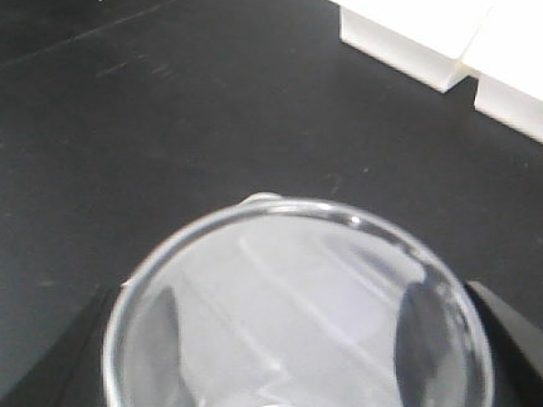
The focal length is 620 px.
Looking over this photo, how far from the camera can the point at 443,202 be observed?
466mm

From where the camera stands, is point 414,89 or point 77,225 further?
point 414,89

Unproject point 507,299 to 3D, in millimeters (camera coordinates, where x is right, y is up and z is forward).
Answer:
(152, -62, 406)

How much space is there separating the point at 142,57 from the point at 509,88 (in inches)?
13.28

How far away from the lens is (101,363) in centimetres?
9.2

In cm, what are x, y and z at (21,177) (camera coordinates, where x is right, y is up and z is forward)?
(-18.8, 2.0, 48.0)

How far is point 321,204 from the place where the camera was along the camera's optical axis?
11.3 centimetres

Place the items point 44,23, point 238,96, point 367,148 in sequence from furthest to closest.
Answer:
point 44,23, point 238,96, point 367,148

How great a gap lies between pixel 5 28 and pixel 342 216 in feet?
2.03

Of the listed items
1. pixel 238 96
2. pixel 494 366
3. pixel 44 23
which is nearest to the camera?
pixel 494 366

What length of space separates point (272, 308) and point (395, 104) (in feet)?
1.51

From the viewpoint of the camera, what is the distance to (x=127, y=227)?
0.45 metres

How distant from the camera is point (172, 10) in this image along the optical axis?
26.27 inches

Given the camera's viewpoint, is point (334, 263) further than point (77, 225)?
No

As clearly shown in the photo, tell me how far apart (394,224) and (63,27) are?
407 millimetres

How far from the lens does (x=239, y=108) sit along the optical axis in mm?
546

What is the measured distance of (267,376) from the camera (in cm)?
11.7

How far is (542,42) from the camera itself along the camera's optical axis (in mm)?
498

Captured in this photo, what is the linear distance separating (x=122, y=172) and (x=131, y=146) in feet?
0.10

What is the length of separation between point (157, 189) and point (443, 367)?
1.281 ft

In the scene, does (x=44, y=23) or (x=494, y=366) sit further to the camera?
(x=44, y=23)

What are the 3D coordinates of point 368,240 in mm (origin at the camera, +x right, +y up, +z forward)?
(17, -7, 112)

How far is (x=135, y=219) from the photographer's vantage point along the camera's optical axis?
45.1cm
